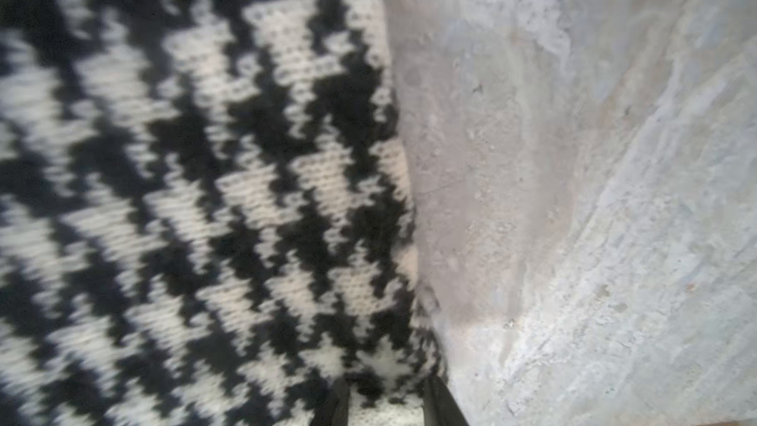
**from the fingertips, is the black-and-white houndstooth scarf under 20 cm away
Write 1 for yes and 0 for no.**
1

